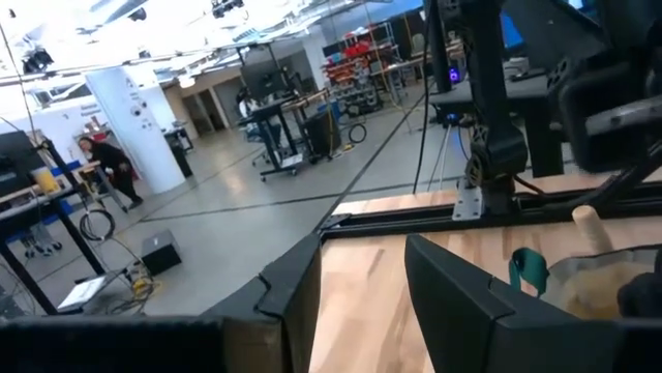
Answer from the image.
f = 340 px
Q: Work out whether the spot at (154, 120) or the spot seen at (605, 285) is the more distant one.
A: spot at (154, 120)
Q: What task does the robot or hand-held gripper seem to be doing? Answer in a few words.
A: Unclear; perhaps handling items on a tabletop.
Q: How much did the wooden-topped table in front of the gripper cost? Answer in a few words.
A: Can't tell from the photo.
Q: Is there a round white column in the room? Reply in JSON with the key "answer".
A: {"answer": "yes"}
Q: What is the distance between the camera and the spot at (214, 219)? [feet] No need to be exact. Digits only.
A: 13
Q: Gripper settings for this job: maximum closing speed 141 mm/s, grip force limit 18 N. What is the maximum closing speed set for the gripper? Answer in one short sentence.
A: The maximum closing speed is 141 mm/s.
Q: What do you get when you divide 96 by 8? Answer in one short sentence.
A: 96 divided by 8 is 12.
